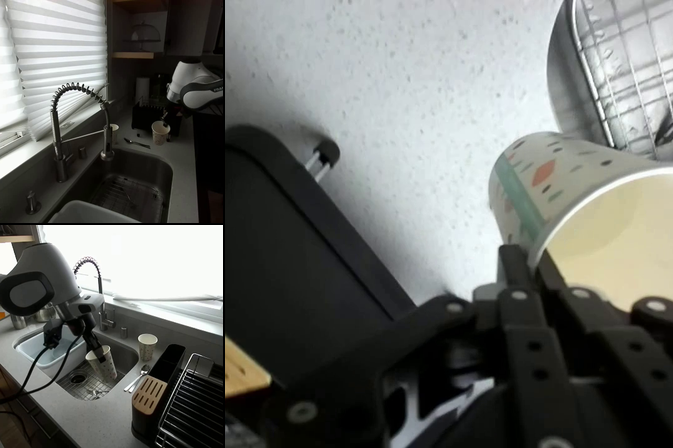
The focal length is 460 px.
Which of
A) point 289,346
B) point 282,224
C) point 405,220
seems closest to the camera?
point 289,346

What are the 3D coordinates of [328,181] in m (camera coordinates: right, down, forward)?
(-0.103, -0.036, 0.388)

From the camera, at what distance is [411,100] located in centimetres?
33.2

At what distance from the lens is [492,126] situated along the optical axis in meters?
0.34

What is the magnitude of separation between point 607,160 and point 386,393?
0.371 feet

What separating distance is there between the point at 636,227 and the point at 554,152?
0.176 feet

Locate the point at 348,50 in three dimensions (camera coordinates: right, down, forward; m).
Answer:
(-0.071, -0.121, 0.317)

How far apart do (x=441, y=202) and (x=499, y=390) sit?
0.30 m

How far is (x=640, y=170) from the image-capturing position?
0.482ft

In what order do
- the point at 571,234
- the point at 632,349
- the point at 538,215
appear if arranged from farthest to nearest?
1. the point at 571,234
2. the point at 538,215
3. the point at 632,349

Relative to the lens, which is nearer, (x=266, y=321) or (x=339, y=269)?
(x=266, y=321)

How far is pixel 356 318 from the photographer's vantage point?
31.4 cm

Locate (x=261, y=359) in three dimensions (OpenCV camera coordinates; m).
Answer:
(-0.097, 0.070, 0.233)

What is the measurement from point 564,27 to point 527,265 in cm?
41.6

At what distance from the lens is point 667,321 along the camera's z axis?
115 mm

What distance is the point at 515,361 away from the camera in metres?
0.09

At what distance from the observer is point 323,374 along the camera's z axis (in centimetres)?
9.4

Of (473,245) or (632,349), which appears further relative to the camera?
(473,245)

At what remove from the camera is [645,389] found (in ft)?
0.28

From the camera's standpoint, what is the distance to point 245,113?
0.36 metres

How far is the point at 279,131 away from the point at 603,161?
28.3 cm

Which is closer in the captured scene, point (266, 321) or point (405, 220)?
point (266, 321)

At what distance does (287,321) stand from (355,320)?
61 millimetres
